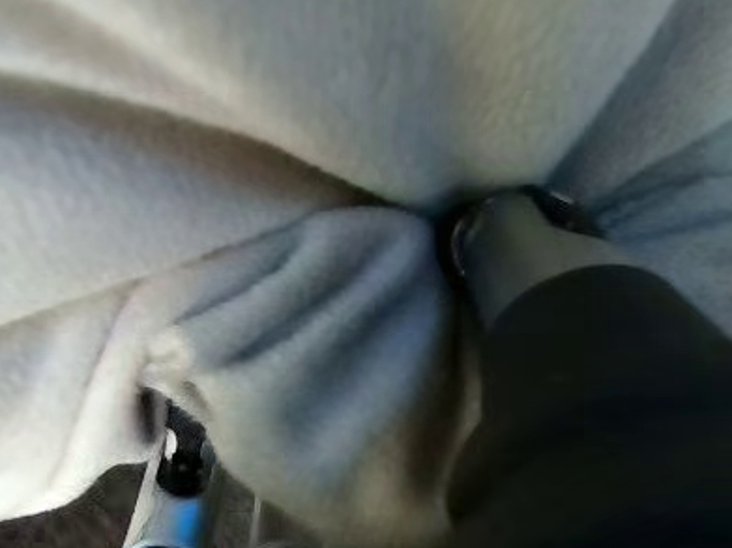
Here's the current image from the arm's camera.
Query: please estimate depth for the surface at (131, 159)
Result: 6.9cm.
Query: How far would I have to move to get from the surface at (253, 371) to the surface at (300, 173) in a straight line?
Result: 2.8cm.
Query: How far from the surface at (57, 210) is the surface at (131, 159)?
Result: 1.1cm.
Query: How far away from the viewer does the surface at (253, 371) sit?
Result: 7.3cm.
